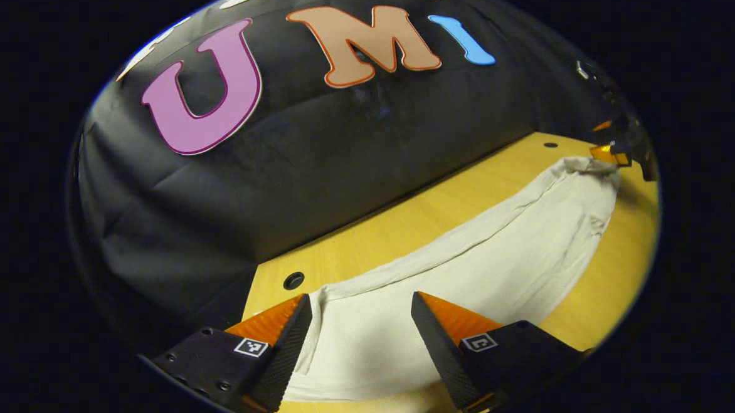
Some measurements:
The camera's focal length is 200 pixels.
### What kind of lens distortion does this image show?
Strong fisheye distortion

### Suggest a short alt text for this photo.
Robot grippers handling pale fabric on a table

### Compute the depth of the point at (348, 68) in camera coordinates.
The depth is 31.4 cm.

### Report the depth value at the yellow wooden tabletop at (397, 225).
41.4 cm or so.

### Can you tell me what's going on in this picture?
A fisheye view shows black and orange gripper fingers near an off-white piece of cloth on a wooden table, with another gripper at the far end and large colourful letters on a black backdrop.

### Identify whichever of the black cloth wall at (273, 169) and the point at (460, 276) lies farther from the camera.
The black cloth wall is more distant.

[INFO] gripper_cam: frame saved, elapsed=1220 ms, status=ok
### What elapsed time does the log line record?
1220 ms

